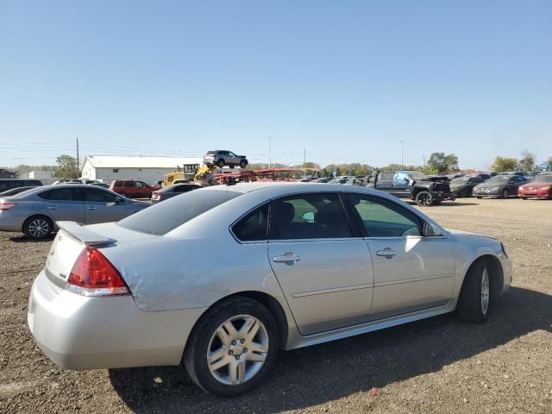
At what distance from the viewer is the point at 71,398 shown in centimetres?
314

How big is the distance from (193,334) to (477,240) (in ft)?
10.8

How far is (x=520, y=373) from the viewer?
356cm

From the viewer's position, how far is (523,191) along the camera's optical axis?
86.0 ft

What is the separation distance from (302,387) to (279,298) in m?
0.69

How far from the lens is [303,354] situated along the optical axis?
3953mm

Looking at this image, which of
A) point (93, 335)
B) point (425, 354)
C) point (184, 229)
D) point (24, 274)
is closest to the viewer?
point (93, 335)

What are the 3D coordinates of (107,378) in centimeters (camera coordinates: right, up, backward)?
(-132, -134, -347)

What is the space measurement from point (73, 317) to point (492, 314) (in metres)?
4.35

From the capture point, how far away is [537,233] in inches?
460

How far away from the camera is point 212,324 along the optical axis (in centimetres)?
304

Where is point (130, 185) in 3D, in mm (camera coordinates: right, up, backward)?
(-11937, 1806, -36531)

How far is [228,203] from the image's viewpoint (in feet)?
11.6

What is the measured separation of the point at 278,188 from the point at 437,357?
201 centimetres

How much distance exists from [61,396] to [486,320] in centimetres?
408

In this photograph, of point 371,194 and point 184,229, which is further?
point 371,194

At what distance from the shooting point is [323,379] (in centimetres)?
346

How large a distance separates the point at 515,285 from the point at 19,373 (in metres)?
6.02

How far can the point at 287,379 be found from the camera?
3451mm

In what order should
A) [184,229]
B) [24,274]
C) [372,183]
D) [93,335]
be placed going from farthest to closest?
[372,183], [24,274], [184,229], [93,335]

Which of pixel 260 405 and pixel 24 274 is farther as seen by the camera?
pixel 24 274

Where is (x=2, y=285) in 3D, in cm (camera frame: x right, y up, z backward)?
(-379, -109, -615)

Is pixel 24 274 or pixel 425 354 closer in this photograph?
pixel 425 354
